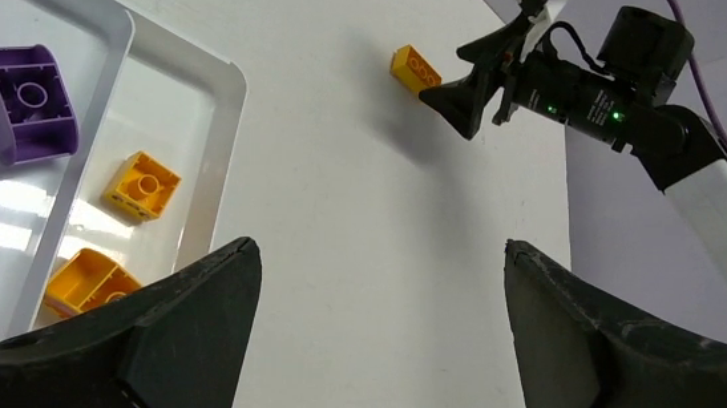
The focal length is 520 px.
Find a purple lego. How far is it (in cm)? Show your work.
Location: (29, 120)
Endpoints: (16, 48), (36, 160)
Size in the image = sqrt((36 - 16)^2 + (160 - 48)^2) = 114 px
True size ≈ 6.3 cm
Distance from the camera = focal length * true size / size in the image = 520 * 6.3 / 114 = 28.7 cm
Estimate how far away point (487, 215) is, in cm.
68.8
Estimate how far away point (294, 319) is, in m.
0.427
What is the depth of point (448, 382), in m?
0.564
